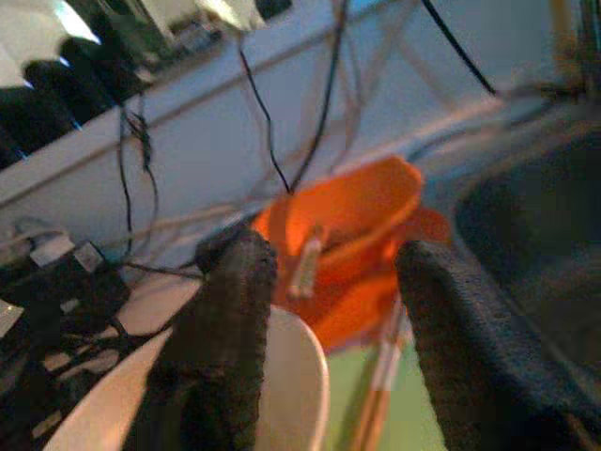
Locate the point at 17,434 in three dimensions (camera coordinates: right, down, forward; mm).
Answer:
(-228, 167, 304)

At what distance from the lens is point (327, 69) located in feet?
1.468

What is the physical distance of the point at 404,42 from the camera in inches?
17.24

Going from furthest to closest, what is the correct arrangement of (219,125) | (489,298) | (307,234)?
(219,125)
(307,234)
(489,298)

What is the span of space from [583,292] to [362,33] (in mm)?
386

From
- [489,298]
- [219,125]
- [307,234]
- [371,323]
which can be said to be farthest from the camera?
[219,125]

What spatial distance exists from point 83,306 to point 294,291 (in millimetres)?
376

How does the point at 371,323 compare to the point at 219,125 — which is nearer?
the point at 371,323

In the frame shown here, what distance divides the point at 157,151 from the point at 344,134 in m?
0.242

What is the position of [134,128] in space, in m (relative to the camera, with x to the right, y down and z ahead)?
(-0.206, -0.119, 0.466)

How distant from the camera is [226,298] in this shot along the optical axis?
0.227 ft

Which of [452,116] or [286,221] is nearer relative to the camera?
[286,221]

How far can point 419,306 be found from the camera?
0.085 m

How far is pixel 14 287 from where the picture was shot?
460 mm

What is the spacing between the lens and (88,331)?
1.505ft

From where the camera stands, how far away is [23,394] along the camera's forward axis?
32.0 cm

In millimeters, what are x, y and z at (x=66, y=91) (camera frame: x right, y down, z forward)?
(-325, -184, 520)

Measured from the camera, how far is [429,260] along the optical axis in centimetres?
8.2

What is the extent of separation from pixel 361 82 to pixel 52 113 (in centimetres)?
42.5

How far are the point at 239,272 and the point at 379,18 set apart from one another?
430mm

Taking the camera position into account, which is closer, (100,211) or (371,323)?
(371,323)

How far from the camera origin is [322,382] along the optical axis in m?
0.166

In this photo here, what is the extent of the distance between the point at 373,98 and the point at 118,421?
0.417 m
